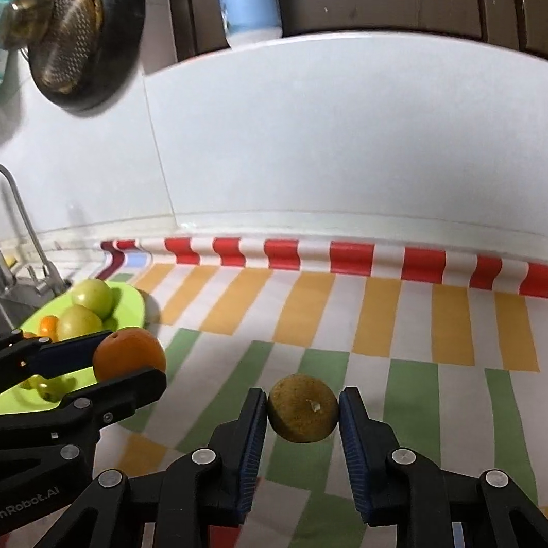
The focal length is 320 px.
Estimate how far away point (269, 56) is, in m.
0.225
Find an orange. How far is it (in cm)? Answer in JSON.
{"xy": [133, 348], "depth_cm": 13.9}
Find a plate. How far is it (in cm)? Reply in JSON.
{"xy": [130, 308], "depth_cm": 29.7}
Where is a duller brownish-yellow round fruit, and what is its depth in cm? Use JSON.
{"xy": [302, 408], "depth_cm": 11.2}
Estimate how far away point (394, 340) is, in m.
0.255
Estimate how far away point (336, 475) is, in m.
0.173
